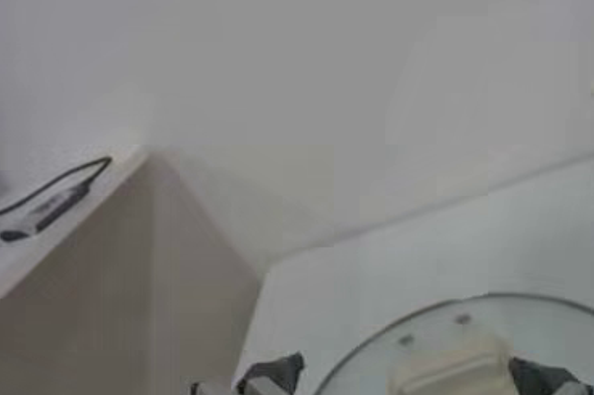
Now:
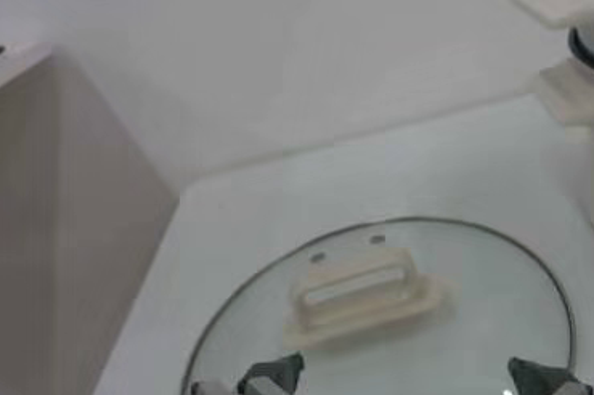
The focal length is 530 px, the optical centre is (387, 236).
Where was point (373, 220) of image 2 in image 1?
[458, 297]
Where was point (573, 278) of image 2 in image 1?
out of view
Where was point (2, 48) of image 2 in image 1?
[110, 159]
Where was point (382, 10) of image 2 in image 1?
[448, 92]
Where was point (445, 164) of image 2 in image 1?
[521, 236]
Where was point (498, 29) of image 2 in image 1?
[562, 99]
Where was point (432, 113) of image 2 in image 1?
[501, 183]
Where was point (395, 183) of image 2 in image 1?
[473, 258]
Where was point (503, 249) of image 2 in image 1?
[593, 325]
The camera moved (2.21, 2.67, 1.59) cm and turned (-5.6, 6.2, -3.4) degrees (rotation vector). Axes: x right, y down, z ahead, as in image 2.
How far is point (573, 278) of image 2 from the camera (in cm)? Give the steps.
Match in image 1: out of view, so can't triangulate
Depth by eye ≈ 38.6 cm
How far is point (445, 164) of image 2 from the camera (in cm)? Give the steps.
Match in image 1: (521, 236)
Lens distortion: small
Without the rotation = (521, 236) rotated by (5.6, -6.2, 3.4) degrees = (463, 191)
Disparity in y = 191 − 164 = 27 px
Pixels from centre = 191 − 236 = -45 px
Depth = (focal length × move down − pixels from centre × move ahead) / disparity = (530 × 2.67 − (-45) × 1.59) / 27 = (1415.1 − (-71.55)) / 27 = 1486.65 / 27 = 55.1 cm
